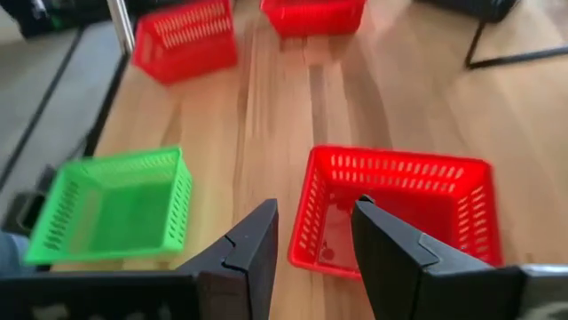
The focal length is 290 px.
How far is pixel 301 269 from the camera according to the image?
10.88 inches

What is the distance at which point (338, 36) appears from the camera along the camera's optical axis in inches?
17.03

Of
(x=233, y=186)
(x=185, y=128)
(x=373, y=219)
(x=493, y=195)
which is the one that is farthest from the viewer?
(x=185, y=128)

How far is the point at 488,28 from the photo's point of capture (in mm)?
386

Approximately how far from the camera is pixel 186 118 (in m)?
0.403

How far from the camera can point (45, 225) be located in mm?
295

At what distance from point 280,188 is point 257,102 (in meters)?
0.134

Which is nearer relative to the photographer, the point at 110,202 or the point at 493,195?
the point at 493,195

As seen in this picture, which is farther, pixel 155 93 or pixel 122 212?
pixel 155 93

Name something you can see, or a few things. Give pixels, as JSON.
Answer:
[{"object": "red basket", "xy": [396, 211]}]

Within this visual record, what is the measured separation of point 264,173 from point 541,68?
1.158ft

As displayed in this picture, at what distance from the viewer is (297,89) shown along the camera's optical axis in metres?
0.392

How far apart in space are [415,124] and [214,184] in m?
0.246

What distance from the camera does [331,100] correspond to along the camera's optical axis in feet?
1.221

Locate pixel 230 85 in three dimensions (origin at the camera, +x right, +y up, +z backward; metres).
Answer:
(-0.086, 0.110, -0.421)

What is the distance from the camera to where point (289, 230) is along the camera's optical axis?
29.8 cm

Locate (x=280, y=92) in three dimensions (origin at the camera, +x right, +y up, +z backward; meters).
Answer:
(-0.012, 0.095, -0.396)

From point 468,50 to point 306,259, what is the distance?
13.40 inches
